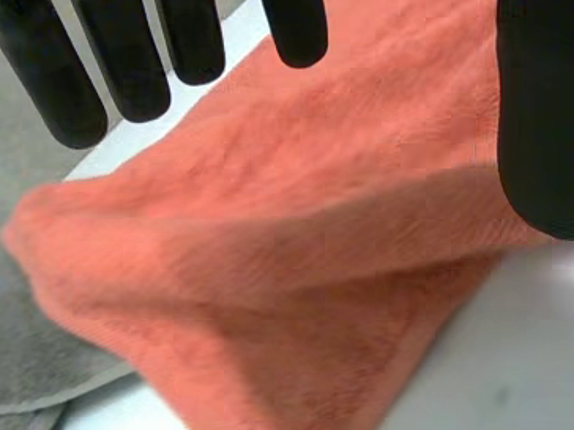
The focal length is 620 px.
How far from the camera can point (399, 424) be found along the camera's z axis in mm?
168

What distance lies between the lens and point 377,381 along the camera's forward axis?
177mm

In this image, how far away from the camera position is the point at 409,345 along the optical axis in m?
0.179

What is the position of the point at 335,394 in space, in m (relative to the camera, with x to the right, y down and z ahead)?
(0.014, 0.052, 0.179)

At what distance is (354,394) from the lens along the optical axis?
0.177 m

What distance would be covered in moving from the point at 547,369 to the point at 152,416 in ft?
0.512

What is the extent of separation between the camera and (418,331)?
0.181 m

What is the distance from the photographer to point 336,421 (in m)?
0.175

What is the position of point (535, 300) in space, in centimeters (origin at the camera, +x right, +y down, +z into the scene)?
(6.6, 2.3, 16.7)

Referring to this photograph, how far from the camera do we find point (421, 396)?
170 millimetres

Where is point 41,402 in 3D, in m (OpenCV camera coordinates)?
(-0.110, 0.084, 0.276)

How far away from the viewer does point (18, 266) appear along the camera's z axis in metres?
0.319

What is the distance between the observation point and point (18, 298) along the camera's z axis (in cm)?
30.7
